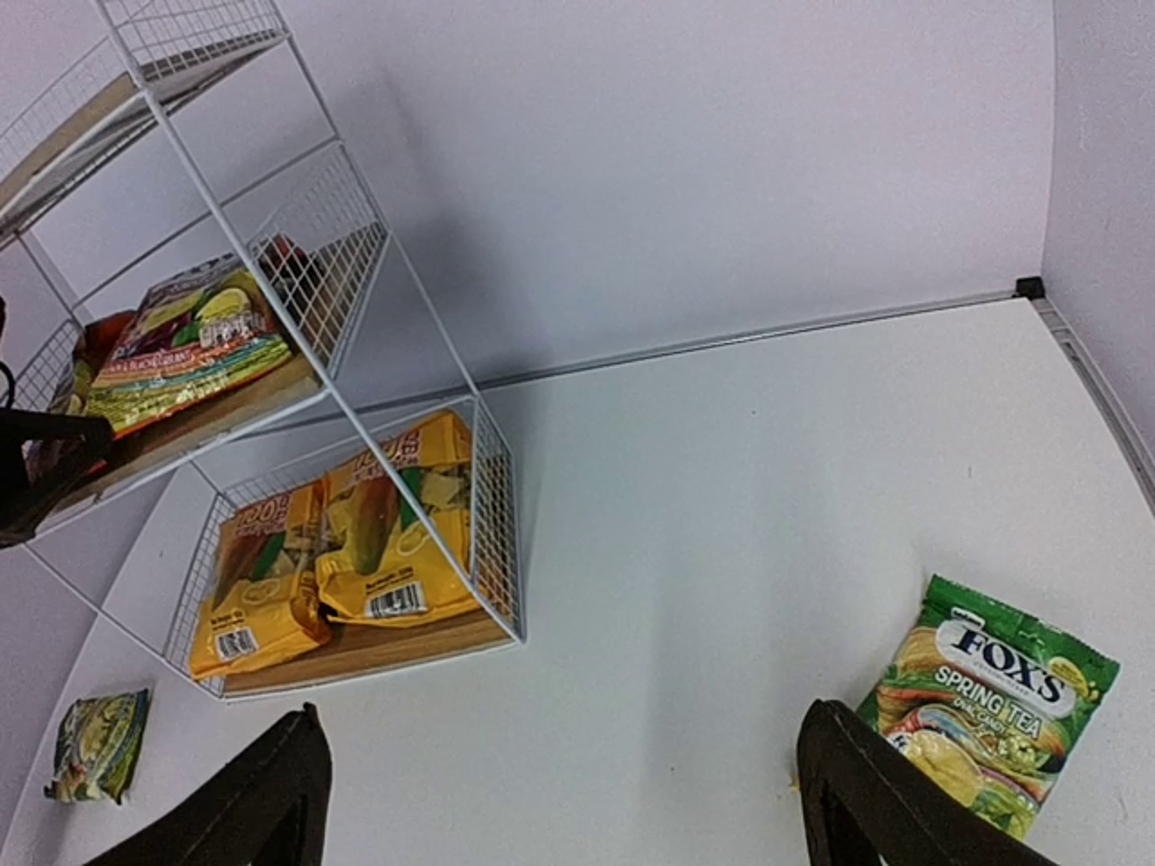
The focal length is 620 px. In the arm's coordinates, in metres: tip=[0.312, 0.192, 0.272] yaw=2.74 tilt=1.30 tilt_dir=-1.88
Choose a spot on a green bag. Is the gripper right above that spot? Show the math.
Green bag: at (984, 695)
Going straight down, the gripper lands: below the picture
Error right in the picture ~ 0.158 m
Error up in the picture ~ 0.062 m
Picture right, in the arm's axes = (cos(yaw), sin(yaw)) = (cos(2.74), sin(2.74)) = (-0.920, 0.391)
Picture up, in the arm's axes = (-sin(yaw), cos(yaw)) = (-0.391, -0.920)
Move = error right * picture right + error up * picture up = 0.158 * (-0.920, 0.391) + 0.062 * (-0.391, -0.920) = (-0.170, 0.005) m
Target = tip + move = (0.312, 0.192) + (-0.170, 0.005) = (0.142, 0.197) m
Distance to move = sqrt((-0.170)**2 + 0.005**2) = 0.170 m
Lined up (within 0.02 m)? 0.170 >= 0.02, so no
